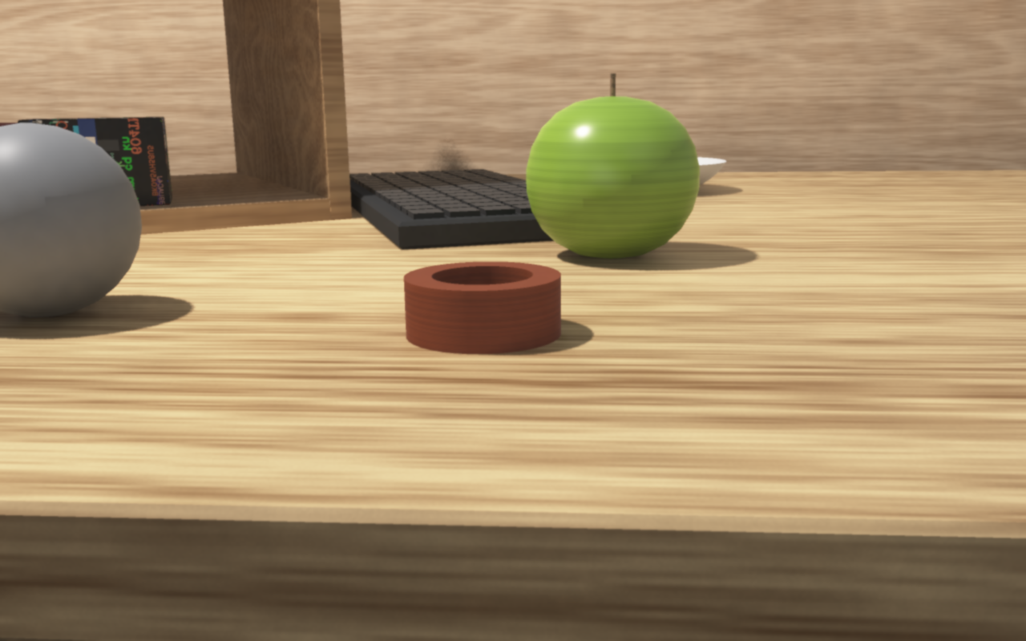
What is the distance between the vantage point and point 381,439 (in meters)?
0.203

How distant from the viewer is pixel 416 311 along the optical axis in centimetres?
27.6

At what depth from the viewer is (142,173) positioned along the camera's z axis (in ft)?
1.781

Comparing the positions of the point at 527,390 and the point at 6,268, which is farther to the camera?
the point at 6,268

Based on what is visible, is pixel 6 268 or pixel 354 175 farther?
pixel 354 175

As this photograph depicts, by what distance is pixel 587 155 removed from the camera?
38.7 centimetres

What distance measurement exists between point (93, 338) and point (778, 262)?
281 millimetres

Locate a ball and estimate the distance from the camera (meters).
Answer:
[62, 221], 0.295 meters

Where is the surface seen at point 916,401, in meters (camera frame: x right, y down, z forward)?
(0.098, 0.020, 0.224)

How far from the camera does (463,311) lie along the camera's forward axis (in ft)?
0.876

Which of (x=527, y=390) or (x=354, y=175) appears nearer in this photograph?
(x=527, y=390)

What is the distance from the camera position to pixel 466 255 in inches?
17.41

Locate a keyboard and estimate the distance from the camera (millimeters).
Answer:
(446, 207), 489 millimeters

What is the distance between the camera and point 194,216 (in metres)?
0.539

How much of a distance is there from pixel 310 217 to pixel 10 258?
28.6 centimetres

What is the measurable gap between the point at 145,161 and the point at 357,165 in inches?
21.05

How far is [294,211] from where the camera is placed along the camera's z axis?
0.567m

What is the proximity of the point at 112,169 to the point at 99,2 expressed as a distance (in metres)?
0.862

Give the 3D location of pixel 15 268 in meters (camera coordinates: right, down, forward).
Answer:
(-0.158, -0.017, 0.293)
